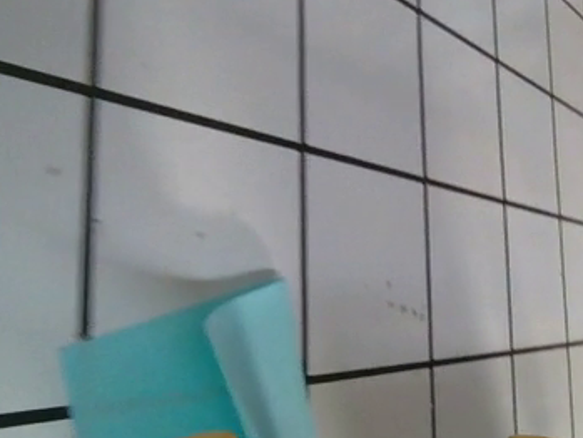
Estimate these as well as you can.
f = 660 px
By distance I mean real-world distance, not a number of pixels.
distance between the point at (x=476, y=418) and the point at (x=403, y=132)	173 millimeters
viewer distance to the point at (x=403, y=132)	352 millimeters
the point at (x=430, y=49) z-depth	383 millimeters
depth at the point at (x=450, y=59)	399 millimeters
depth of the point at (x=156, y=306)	229 millimeters
